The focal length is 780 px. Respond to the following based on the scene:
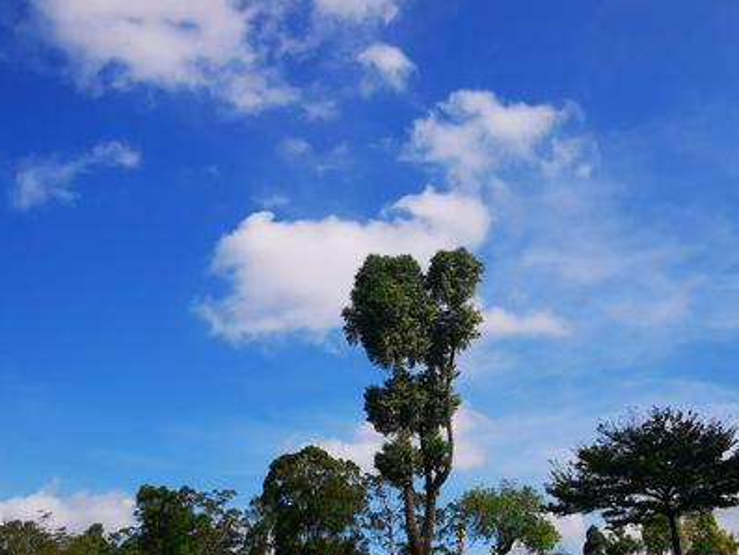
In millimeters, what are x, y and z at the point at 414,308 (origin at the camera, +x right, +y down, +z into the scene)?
(3031, 2104, 52073)

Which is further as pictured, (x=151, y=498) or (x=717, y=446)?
(x=151, y=498)

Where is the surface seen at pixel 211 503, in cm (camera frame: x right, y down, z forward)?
(-1386, 1997, 6855)

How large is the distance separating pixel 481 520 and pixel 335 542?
12330 millimetres

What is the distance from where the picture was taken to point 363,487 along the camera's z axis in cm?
6622

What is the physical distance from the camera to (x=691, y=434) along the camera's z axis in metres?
48.8

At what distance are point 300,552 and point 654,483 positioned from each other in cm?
3014

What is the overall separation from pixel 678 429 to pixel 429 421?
53.5 feet

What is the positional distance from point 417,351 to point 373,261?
6.98 meters

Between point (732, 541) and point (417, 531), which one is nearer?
point (417, 531)

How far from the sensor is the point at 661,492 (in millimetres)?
49337

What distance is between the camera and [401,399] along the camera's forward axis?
49743 mm

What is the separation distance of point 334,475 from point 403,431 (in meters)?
18.3

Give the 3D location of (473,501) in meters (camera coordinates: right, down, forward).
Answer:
(8.60, 18.49, 62.92)

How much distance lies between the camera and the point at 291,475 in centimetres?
6608

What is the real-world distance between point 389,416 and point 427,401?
102 inches

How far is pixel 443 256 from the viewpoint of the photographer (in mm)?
54469

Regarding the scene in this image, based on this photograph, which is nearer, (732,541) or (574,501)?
(574,501)

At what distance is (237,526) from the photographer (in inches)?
2708

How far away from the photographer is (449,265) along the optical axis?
5400cm

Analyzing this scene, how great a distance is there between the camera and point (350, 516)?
64.7m
